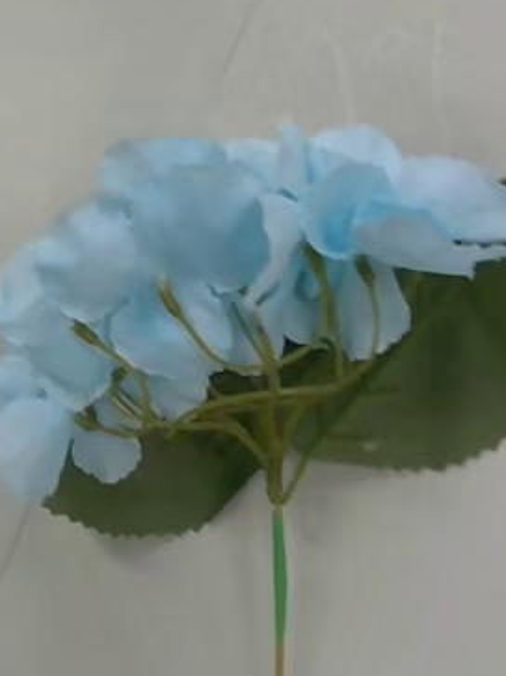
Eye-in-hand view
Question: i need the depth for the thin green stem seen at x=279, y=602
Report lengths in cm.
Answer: about 25.5 centimetres

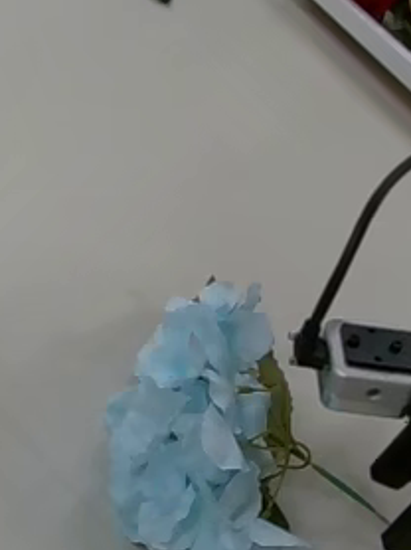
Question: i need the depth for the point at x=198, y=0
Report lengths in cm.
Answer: about 71.2 centimetres

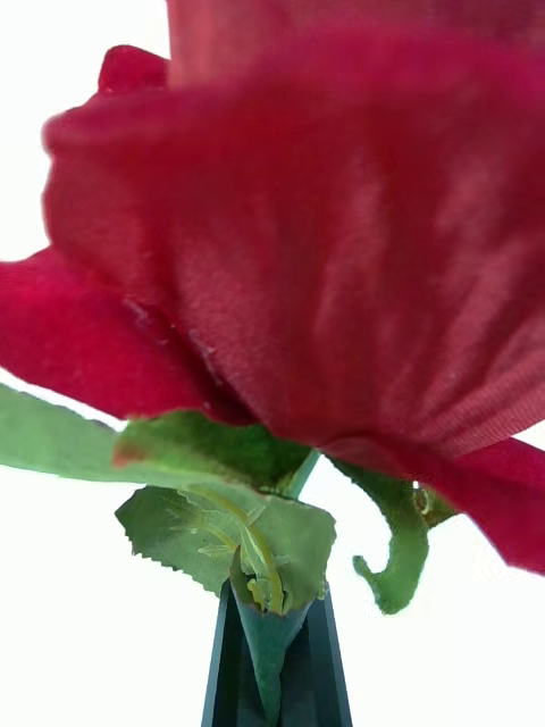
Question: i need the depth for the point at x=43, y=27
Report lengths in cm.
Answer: about 28.8 centimetres

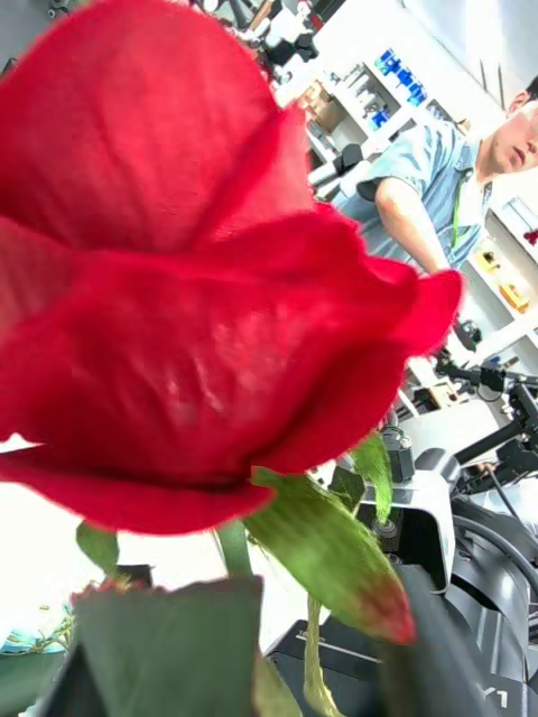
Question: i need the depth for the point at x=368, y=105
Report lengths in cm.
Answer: about 544.5 centimetres

